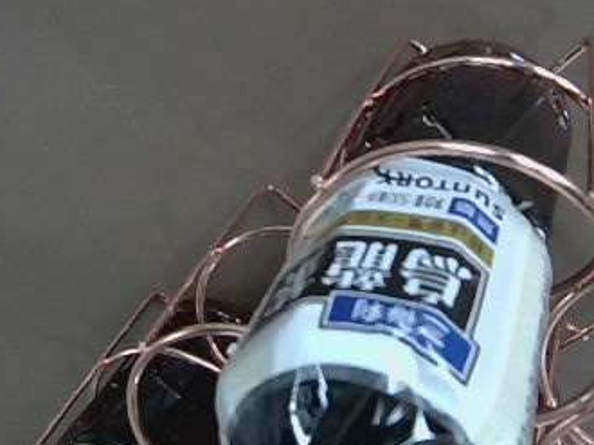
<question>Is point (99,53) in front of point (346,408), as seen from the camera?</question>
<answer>No</answer>
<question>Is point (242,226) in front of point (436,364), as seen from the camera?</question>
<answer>No</answer>
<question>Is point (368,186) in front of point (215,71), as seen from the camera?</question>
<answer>Yes</answer>
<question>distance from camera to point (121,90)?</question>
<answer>Roughly 13.6 inches</answer>
